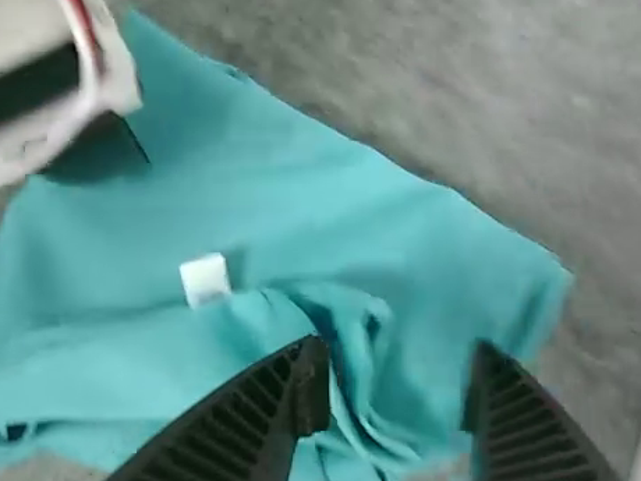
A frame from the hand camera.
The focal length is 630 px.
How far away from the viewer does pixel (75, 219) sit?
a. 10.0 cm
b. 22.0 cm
b. 22.0 cm
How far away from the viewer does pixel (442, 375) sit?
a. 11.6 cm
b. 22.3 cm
b. 22.3 cm
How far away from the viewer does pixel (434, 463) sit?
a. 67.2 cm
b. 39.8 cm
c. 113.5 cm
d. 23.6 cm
d. 23.6 cm
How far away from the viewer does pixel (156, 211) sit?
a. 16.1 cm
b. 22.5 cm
b. 22.5 cm
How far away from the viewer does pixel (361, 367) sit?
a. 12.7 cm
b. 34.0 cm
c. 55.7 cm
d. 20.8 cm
d. 20.8 cm
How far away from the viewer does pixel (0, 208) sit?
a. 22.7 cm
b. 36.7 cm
a. 22.7 cm
